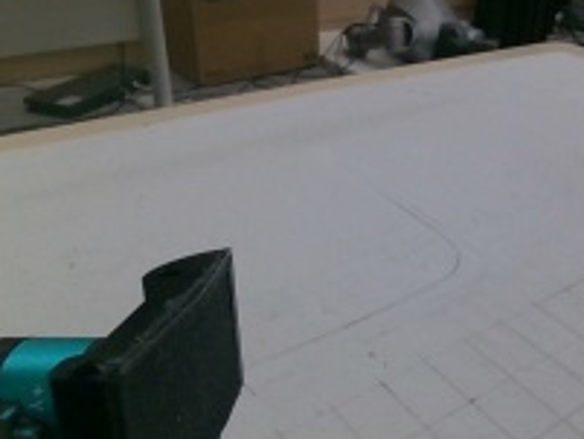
In this image, which is closer: pixel 181,68 or pixel 126,344?

pixel 126,344

I'd like the distance from the camera to pixel 45,114. Give it in centimetres. A rough figure will do.

217 centimetres

Any idea how far pixel 45,114 is from pixel 146,425 (centimetres)? A rough figure will do.

226 centimetres

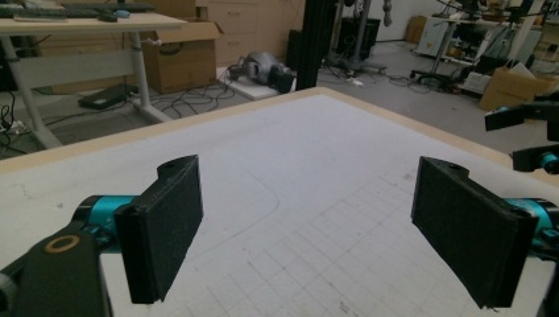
In this image, which is closer: pixel 380,82 or pixel 534,105?

pixel 534,105

I'd like the distance from the camera to pixel 181,83. Give it in centimetres. A rough figure will do.

236 centimetres

Any idea how far pixel 284,245 is from pixel 306,57 (centimetres)? A rough figure will do.

130 centimetres

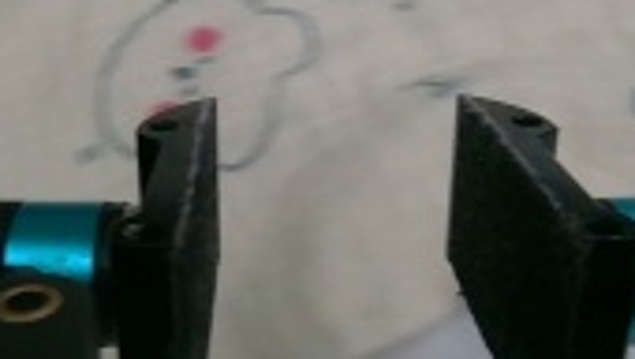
In this image, which is closer: pixel 461,50 or pixel 84,259?

pixel 84,259

I'd like the distance from the camera to pixel 95,158. Give it in centimetres. A rough figure will do.

18 centimetres

Any idea how far pixel 233,271 is from pixel 461,50 (centimetres)? A rough figure will do.

8 centimetres

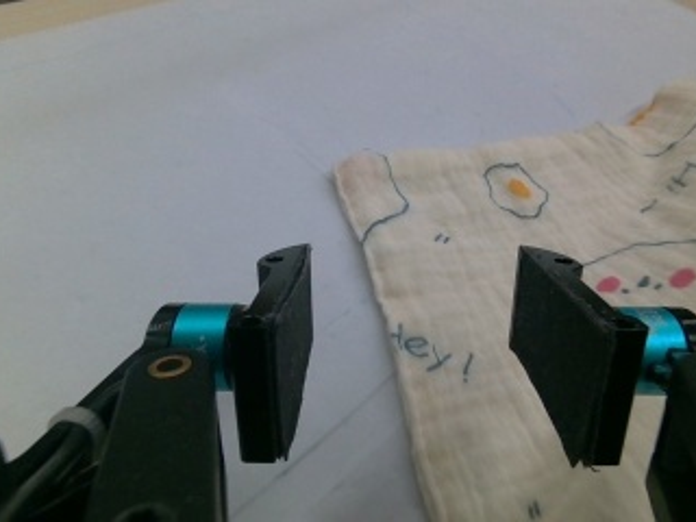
In this image, which is closer: pixel 88,340 or pixel 444,266?

pixel 88,340

I'd like the distance from the camera to pixel 288,25. Give it in centimetres. A rough figure will do.

25 centimetres

Any idea how far pixel 336,351 is from pixel 684,155 (centimetres)? A rough figure will do.

19 centimetres

